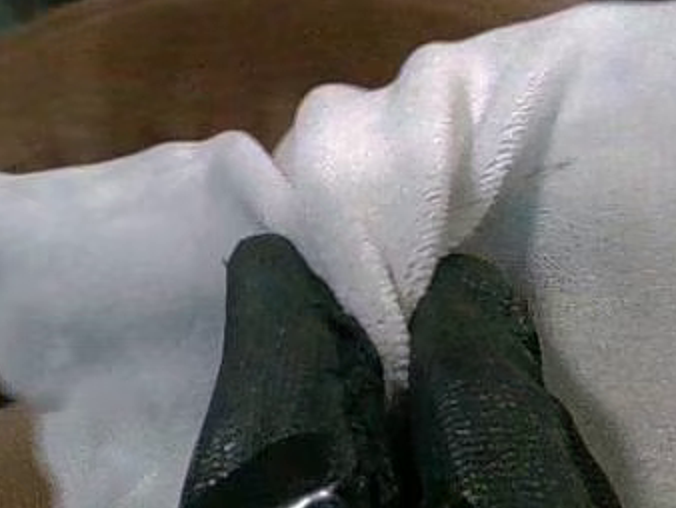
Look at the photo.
Need depth of the spot at pixel (159, 187) from the camera.
Answer: 11 centimetres.
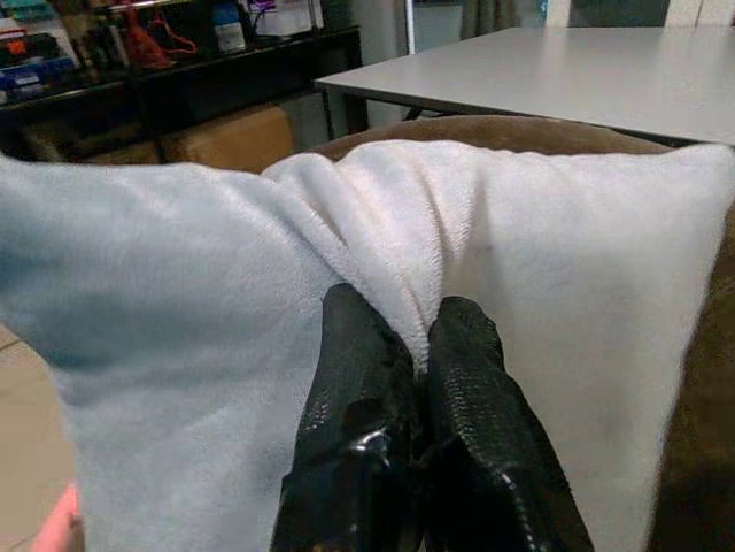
Need depth of the spot at pixel (362, 89) from the camera.
Answer: 89 centimetres.
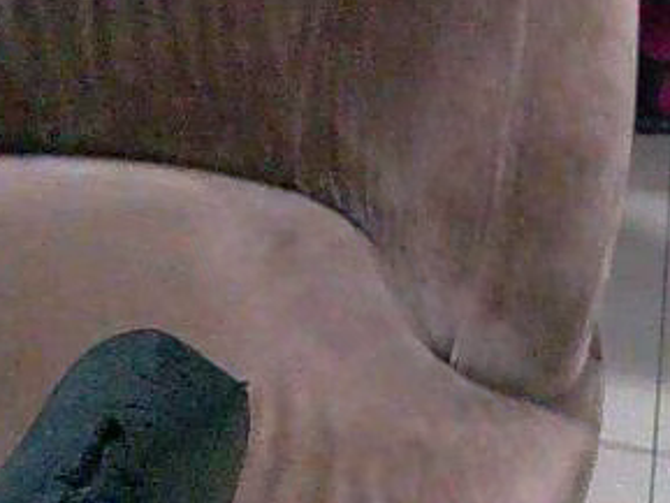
Need depth of the spot at pixel (351, 3) from the camera.
Answer: 71 centimetres.
